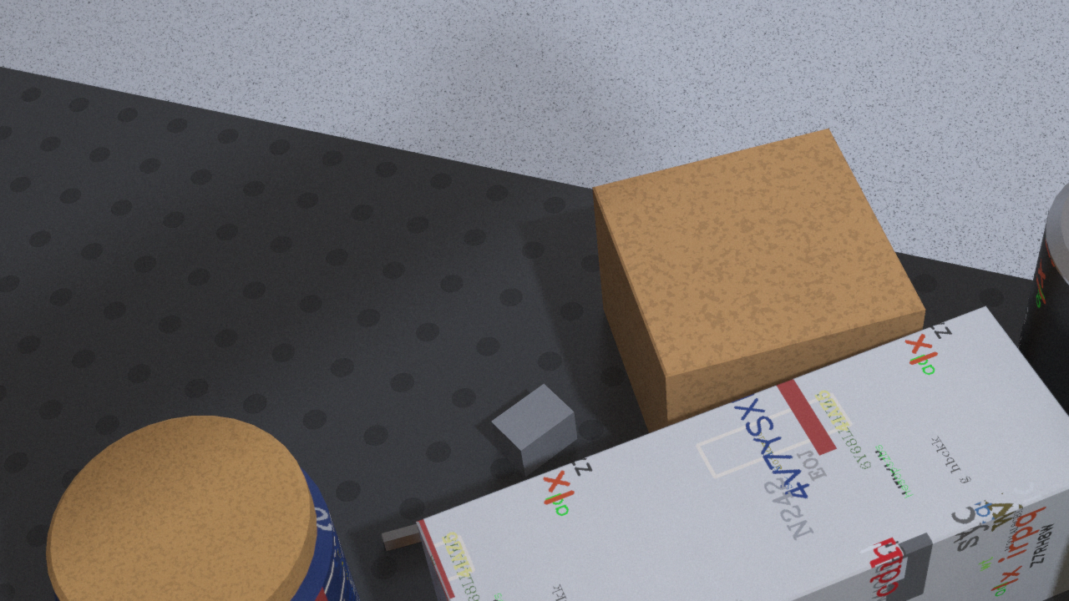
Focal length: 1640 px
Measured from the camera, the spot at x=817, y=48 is 1756 mm away.
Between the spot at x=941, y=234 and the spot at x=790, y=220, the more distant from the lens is the spot at x=941, y=234.
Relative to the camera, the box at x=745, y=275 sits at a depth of 575 mm.
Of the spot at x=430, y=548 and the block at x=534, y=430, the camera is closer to the spot at x=430, y=548.
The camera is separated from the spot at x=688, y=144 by 1684 mm.
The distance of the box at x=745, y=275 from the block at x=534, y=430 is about 99 mm.
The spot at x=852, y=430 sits 529 mm from the camera.
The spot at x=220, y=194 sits 726 mm from the camera.
